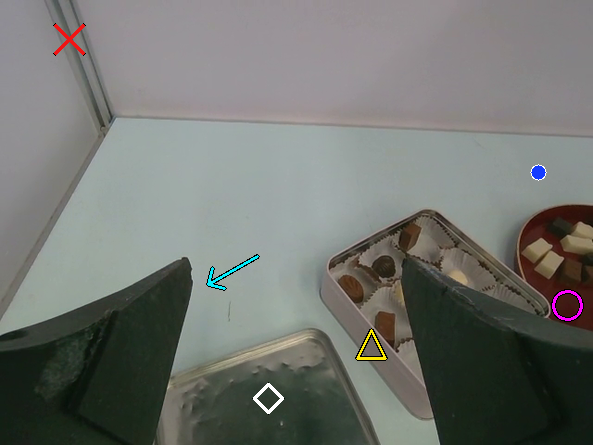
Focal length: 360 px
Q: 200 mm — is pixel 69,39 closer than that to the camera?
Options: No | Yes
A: No
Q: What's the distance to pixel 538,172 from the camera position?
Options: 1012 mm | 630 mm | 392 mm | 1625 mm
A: 630 mm
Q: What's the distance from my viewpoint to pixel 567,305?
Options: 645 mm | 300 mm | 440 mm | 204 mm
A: 440 mm
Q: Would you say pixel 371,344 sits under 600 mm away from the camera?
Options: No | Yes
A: Yes
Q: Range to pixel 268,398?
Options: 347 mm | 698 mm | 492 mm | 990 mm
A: 347 mm
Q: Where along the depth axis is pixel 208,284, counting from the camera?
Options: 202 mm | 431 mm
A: 431 mm
